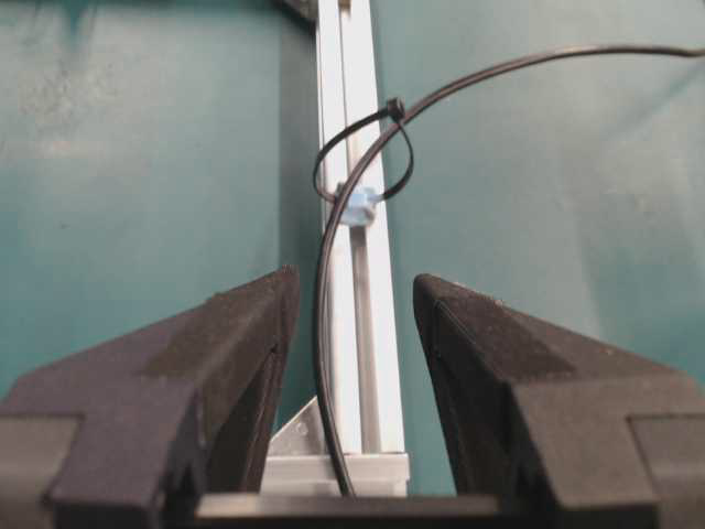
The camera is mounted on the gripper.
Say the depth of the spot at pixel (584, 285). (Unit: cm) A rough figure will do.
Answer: 36 cm
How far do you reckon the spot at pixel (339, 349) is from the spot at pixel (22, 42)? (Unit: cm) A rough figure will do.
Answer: 26 cm
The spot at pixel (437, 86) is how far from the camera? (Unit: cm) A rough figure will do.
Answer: 42 cm
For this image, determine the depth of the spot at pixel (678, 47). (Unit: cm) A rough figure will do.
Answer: 44 cm
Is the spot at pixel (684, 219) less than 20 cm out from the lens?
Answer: no
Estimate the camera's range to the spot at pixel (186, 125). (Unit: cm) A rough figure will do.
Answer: 38 cm
